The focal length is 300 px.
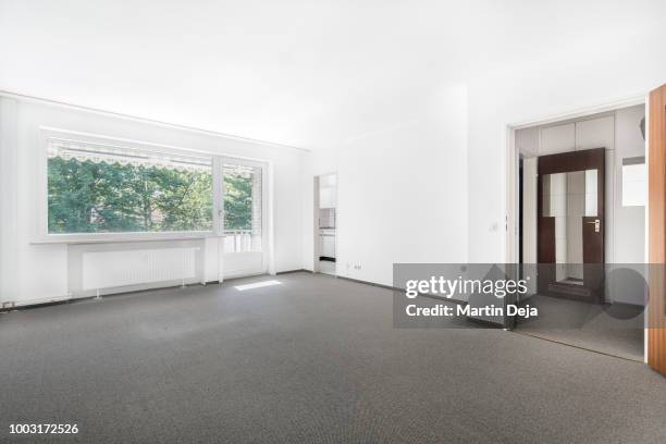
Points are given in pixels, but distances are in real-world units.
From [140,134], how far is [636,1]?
239 inches

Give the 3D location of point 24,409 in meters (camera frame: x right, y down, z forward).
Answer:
(-1.98, 1.21, 1.96)

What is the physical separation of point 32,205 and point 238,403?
4.29 meters

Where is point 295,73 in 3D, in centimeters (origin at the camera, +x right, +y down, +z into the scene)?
(-41, -164, 336)

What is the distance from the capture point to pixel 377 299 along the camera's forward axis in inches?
183

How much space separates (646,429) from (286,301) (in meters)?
3.72

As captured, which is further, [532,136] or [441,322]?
[532,136]

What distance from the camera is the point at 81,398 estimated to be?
2076 mm

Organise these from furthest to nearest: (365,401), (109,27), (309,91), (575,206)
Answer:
(575,206), (309,91), (109,27), (365,401)

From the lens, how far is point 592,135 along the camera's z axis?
14.7 feet

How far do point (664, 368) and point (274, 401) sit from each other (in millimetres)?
2966

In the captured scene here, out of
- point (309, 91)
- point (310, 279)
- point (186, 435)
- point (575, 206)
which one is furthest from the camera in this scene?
point (310, 279)

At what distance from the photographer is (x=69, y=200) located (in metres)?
4.48

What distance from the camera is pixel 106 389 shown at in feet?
7.21

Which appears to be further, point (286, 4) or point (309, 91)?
point (309, 91)

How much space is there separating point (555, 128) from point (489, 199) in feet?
8.44

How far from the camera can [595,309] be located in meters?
4.12

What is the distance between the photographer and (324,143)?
252 inches

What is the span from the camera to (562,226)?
4.85 metres

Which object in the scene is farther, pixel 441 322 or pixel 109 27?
pixel 441 322

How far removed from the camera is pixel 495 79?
3402 mm

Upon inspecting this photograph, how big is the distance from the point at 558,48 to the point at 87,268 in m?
6.43

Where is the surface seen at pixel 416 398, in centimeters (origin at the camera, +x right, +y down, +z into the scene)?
(57, 120, 207)
